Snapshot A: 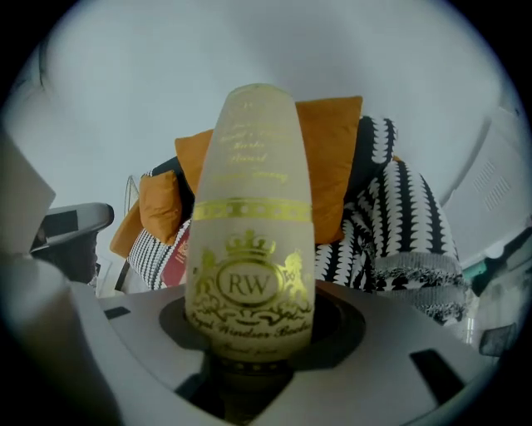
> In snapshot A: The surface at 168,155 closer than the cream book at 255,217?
no
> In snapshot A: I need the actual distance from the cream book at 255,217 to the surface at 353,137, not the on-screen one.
~25.8 centimeters
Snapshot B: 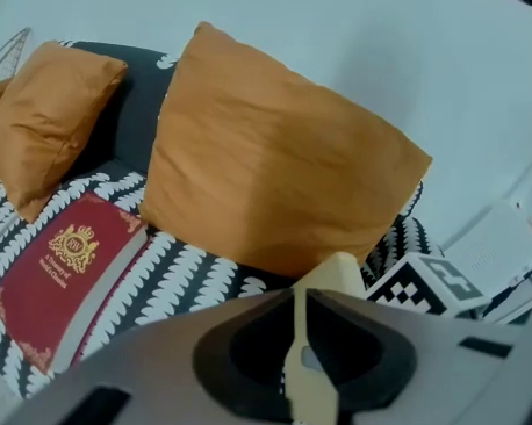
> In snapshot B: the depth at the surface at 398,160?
23.8 centimeters.
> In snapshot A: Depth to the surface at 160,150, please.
The camera is 53.7 centimeters from the surface at 160,150.
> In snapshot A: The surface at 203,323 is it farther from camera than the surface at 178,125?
no
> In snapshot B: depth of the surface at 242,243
30.5 centimeters, roughly.
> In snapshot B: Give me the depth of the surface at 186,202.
It's about 28.6 centimeters away.
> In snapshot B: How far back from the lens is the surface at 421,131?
It's 32.2 centimeters away.
